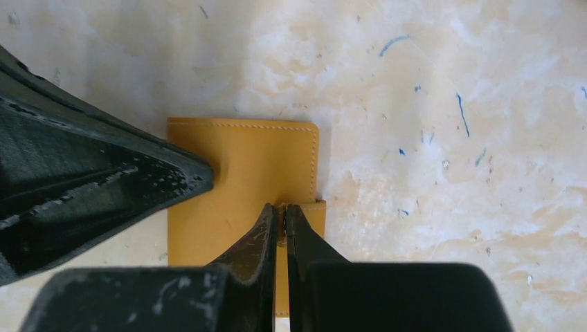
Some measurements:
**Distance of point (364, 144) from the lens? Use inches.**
~6.6 inches.

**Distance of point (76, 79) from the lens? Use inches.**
~6.5 inches.

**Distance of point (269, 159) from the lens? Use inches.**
~6.1 inches.

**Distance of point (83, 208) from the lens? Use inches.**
~4.6 inches.

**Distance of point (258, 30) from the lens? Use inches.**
~6.4 inches.

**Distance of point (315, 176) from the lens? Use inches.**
~6.3 inches.

